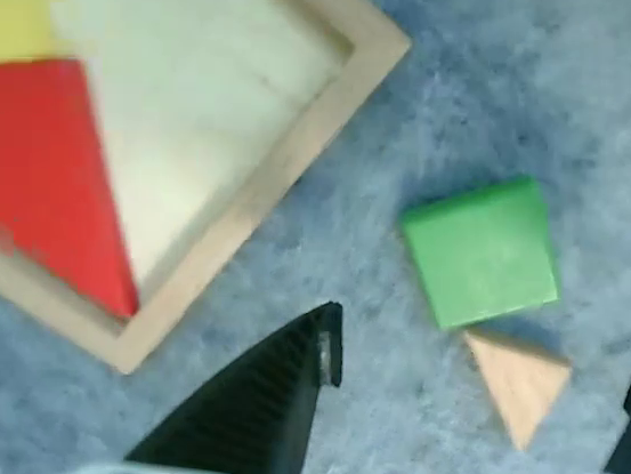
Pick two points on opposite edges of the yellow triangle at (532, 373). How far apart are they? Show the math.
True size ≈ 2.3 cm
Edges: (491, 392), (562, 360)
Size in pixels = √((562 - 491)² + (392 - 360)²) = 78 px
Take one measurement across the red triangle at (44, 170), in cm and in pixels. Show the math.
True size ≈ 5.7 cm
Edges: (19, 63), (72, 285)
Size in pixels = √((72 - 19)² + (285 - 63)²) = 228 px
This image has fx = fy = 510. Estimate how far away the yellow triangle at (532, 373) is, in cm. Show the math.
Distance from the camera = focal length × true size / size in pixels = 510 × 2.3 / 78 = 15.0 cm
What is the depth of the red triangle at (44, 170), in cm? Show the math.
Distance from the camera = focal length × true size / size in pixels = 510 × 5.7 / 228 = 12.8 cm
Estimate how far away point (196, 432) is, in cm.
8.3
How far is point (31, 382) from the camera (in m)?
0.16
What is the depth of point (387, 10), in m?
0.12
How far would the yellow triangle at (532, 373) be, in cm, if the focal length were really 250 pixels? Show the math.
Distance from the camera = focal length × true size / size in pixels = 250 × 2.3 / 78 = 7.4 cm
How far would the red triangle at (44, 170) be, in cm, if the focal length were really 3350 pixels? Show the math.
Distance from the camera = focal length × true size / size in pixels = 3350 × 5.7 / 228 = 83.8 cm
